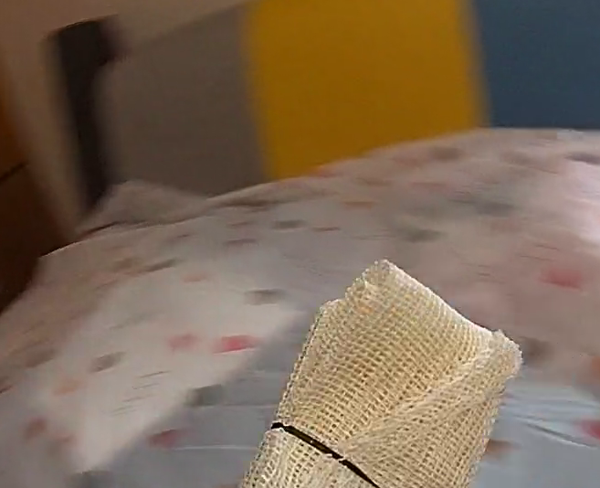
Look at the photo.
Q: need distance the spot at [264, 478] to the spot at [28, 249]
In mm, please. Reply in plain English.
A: In the real scene, the spot at [264, 478] and the spot at [28, 249] are separated by 1609 millimeters, point to point.
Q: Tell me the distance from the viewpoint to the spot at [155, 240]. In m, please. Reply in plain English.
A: The spot at [155, 240] appears at a camera distance of 0.923 meters.
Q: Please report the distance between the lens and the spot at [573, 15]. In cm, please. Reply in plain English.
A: From where the picture was taken, the spot at [573, 15] is about 76.3 centimeters away.
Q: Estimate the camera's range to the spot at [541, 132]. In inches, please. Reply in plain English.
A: The spot at [541, 132] is at a depth of 30.7 inches.
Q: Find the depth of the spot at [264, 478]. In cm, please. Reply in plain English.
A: The spot at [264, 478] lies at roughly 9.6 centimeters from the camera.
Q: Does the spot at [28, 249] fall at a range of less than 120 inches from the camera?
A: yes
